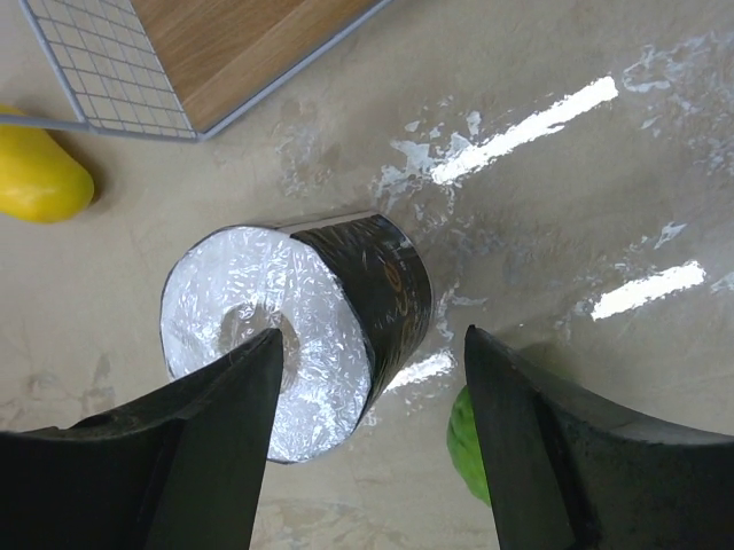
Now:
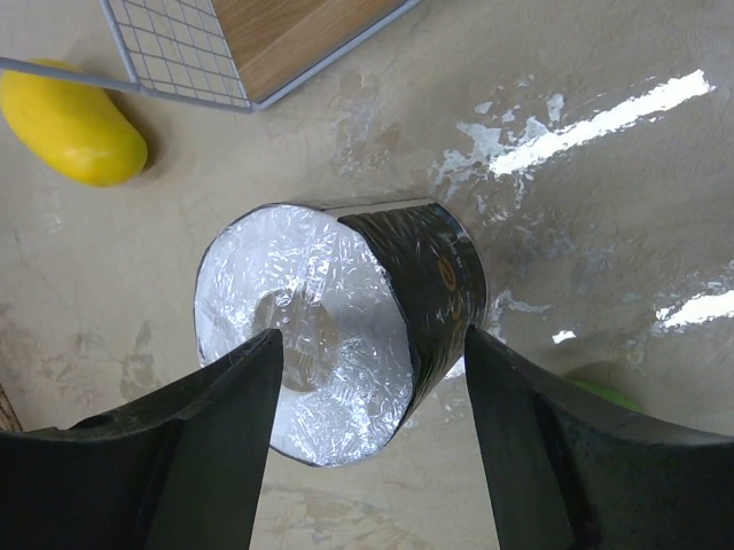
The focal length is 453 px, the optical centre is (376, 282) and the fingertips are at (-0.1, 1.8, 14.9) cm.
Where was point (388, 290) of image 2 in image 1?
[340, 294]
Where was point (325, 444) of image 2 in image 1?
[296, 440]
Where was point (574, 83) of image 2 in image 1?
[487, 101]
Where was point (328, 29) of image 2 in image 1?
[265, 62]
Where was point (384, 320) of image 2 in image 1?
[339, 321]
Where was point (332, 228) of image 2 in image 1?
[285, 244]
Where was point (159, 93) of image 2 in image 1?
[108, 130]
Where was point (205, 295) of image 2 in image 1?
[171, 316]
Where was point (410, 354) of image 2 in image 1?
[365, 350]
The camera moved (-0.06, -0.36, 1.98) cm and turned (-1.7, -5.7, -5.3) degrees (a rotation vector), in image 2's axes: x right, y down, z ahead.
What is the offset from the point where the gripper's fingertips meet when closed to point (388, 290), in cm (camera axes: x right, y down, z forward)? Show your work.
Same point in image 1: (340, 294)
Lens distortion: small
Corrected for the turn = (340, 294) rotated by (1.7, 5.7, 5.3) degrees = (385, 279)
Shift in y = 279 − 290 = -11 px
Pixels from centre = 279 − 282 = -3 px
Depth = (focal length × move down − pixels from centre × move ahead) / shift = (453 × (-0.36) − (-3) × 1.98) / (-11) = (-163.08 − (-5.94)) / (-11) = -157.14 / (-11) = 14.3 cm
Right of the camera = (x − centre x) × depth / focal length = (388 − 376) × 14.3 / 453 = 0.4 cm
Down from the camera = (y − centre y) × depth / focal length = (290 − 282) × 14.3 / 453 = 0.3 cm
From the fingertips = (right, down, depth) − fingertips = (0.4, 0.3, 14.3) − (-0.1, 1.8, 14.9) = (0.5, -1.5, -0.6) cm
Between the fingers? maybe
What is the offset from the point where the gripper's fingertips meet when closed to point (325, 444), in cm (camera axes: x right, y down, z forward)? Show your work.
Same point in image 1: (296, 440)
Lens distortion: small
Corrected for the turn = (296, 440) rotated by (1.7, 5.7, 5.3) degrees = (329, 417)
Shift in y = 417 − 444 = -27 px
Pixels from centre = 417 − 282 = 135 px
Depth = (focal length × move down − pixels from centre × move ahead) / shift = (453 × (-0.36) − 135 × 1.98) / (-27) = (-163.08 − 267.3) / (-27) = -430.38 / (-27) = 15.9 cm
Right of the camera = (x − centre x) × depth / focal length = (325 − 376) × 15.9 / 453 = -1.8 cm
Down from the camera = (y − centre y) × depth / focal length = (444 − 282) × 15.9 / 453 = 5.7 cm
From the fingertips = (right, down, depth) − fingertips = (-1.8, 5.7, 15.9) − (-0.1, 1.8, 14.9) = (-1.7, 3.9, 1.0) cm
Between the fingers? no
